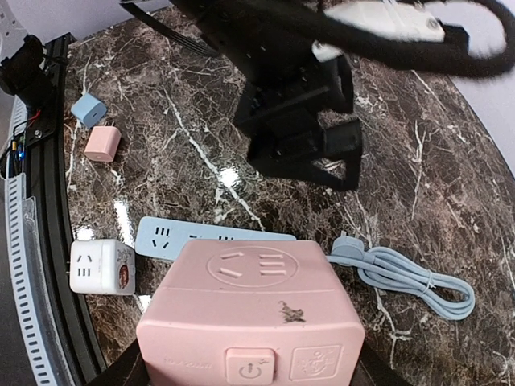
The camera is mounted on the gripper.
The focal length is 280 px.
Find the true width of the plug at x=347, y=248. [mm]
23

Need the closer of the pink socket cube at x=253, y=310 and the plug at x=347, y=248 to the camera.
pink socket cube

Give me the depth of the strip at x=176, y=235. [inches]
11.2

